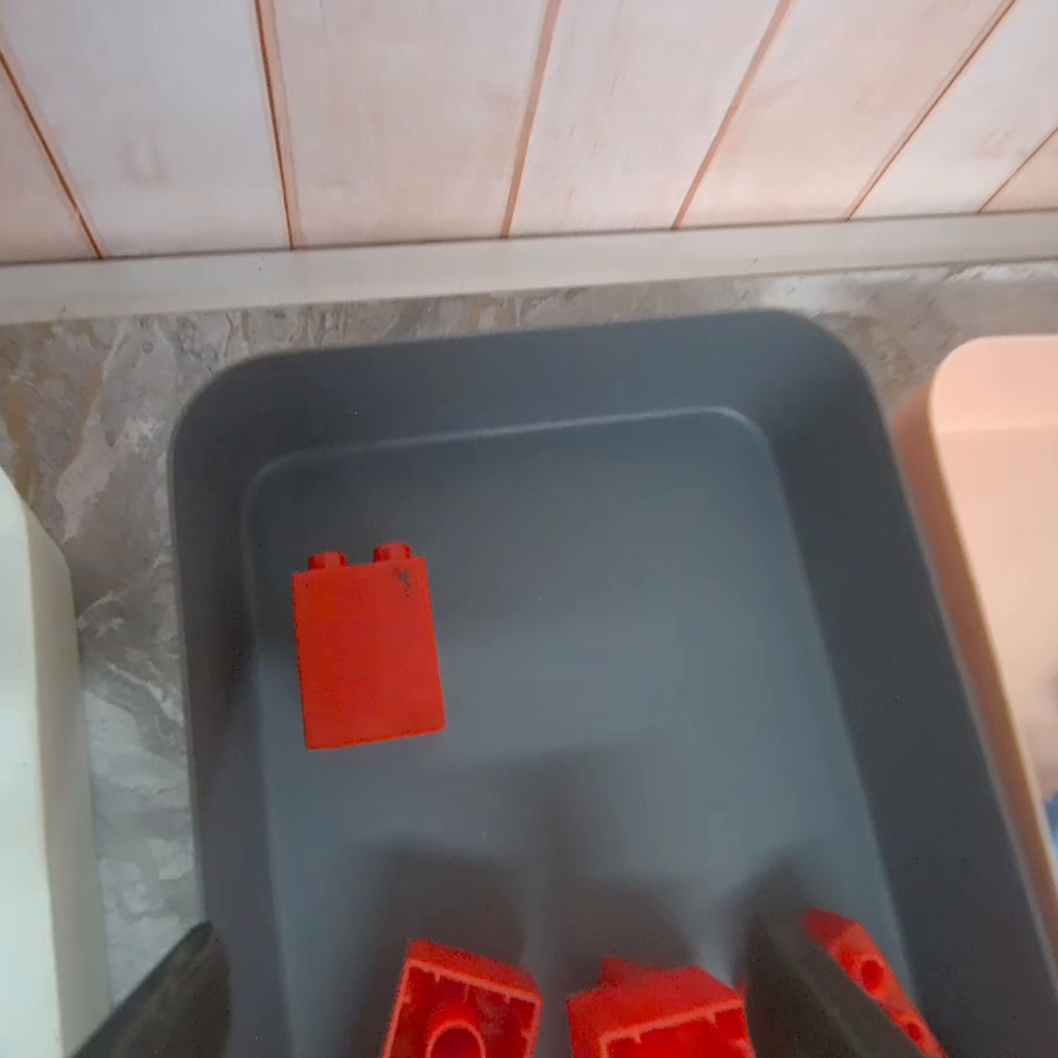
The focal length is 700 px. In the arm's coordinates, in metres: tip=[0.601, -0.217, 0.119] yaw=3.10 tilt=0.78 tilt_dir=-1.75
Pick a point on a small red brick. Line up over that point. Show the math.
Small red brick: at (368, 654)
Going straight down, the gripper lands at: (431, 884)
Error right in the picture ≈ -0.018 m
Error up in the picture ≈ 0.049 m
Picture right, in the arm's axes = (cos(yaw), sin(yaw)) = (cos(3.10), sin(3.10)) = (-0.999, 0.042)
Picture up, in the arm's axes = (-sin(yaw), cos(yaw)) = (-0.042, -0.999)
Move = error right · picture right + error up · picture up = -0.018 · (-0.999, 0.042) + 0.049 · (-0.042, -0.999) = (0.016, -0.050) m
Goal = tip + move = (0.601, -0.217) + (0.016, -0.050) = (0.617, -0.267) m
Length of the move = √(0.016² + (-0.050)²) = 0.052 m
Lined up before the move (within 0.02 m)? 0.052 ≥ 0.02, so no
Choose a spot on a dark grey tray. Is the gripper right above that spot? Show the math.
Dark grey tray: at (861, 519)
Going straight down, the gripper lands at: (431, 884)
Error right in the picture ≈ 0.118 m
Error up in the picture ≈ 0.089 m
Picture right, in the arm's axes = (cos(yaw), sin(yaw)) = (cos(3.10), sin(3.10)) = (-0.999, 0.042)
Picture up, in the arm's axes = (-sin(yaw), cos(yaw)) = (-0.042, -0.999)
Move = error right · picture right + error up · picture up = 0.118 · (-0.999, 0.042) + 0.089 · (-0.042, -0.999) = (-0.122, -0.084) m
Goal = tip + move = (0.601, -0.217) + (-0.122, -0.084) = (0.479, -0.301) m
Length of the move = √((-0.122)² + (-0.084)²) = 0.148 m
Lined up (within 0.02 m)? 0.148 ≥ 0.02, so no
